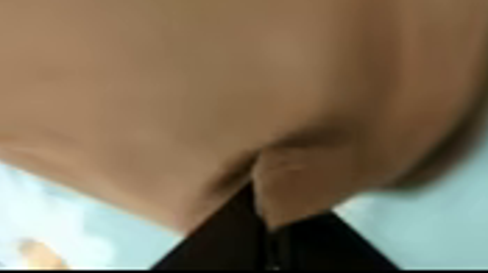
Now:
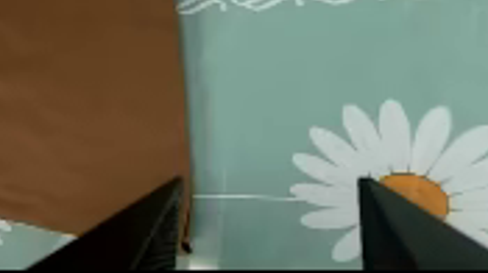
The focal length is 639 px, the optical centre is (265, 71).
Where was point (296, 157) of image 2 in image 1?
out of view
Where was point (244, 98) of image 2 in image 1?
out of view
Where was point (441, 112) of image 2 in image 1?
out of view
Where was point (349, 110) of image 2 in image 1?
out of view
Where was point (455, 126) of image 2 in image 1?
out of view
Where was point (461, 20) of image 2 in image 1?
out of view
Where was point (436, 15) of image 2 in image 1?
out of view
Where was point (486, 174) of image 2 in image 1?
out of view
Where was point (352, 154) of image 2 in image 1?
out of view
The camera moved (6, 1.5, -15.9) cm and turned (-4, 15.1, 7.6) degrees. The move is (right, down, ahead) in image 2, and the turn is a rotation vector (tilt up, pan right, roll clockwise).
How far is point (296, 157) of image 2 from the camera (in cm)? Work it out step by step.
Same point in image 1: out of view, so can't triangulate
Depth by eye ≈ 32.6 cm
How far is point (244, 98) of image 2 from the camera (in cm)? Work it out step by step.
Same point in image 1: out of view, so can't triangulate
Depth by eye ≈ 31.7 cm
